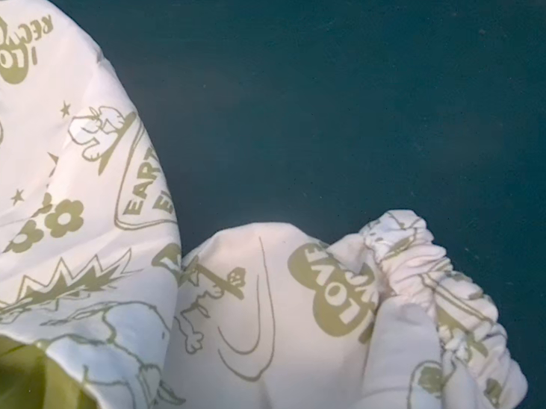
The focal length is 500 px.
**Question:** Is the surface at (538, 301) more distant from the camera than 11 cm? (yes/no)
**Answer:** yes

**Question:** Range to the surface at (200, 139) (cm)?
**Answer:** 26.0 cm.

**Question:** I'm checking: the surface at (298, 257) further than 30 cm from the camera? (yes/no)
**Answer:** no

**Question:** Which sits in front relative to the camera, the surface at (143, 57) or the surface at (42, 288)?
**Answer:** The surface at (42, 288) is nearer.

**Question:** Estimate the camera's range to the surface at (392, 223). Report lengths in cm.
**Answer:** Estimated at 21.4 cm.

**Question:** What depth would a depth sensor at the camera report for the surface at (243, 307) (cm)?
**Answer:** Maybe 17.3 cm.

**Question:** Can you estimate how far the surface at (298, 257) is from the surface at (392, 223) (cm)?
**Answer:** I'd say 5.1 cm.

